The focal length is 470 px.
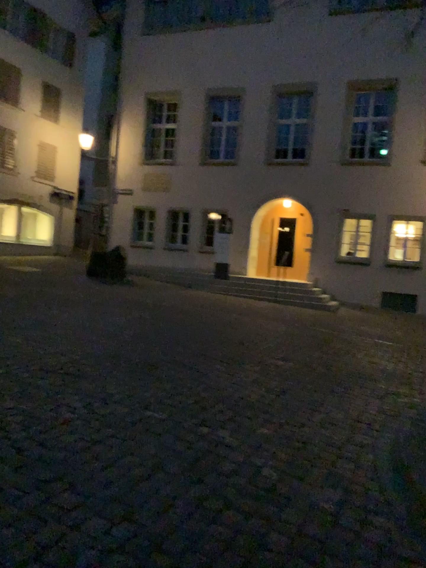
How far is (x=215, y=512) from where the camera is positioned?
92.4 inches

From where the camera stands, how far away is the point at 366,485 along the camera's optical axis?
278 centimetres

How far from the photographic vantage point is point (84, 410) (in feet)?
11.5

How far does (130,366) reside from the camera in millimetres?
4879

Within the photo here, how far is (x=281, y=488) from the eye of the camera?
2672 millimetres

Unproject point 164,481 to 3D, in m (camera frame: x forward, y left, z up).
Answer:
(2.59, 0.26, -1.12)

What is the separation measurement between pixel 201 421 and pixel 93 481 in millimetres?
1227

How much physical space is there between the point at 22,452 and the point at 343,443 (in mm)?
2194

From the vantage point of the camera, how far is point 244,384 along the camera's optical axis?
4.76 meters

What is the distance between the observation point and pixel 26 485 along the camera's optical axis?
2.40 meters

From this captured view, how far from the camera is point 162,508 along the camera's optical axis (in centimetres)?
232

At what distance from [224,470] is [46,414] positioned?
1.37m

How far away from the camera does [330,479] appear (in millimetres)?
2834

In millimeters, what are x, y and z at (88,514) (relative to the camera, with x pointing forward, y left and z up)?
(2199, 576, -1106)

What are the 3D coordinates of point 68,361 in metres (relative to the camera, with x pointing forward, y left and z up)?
(4.74, 1.44, -0.84)
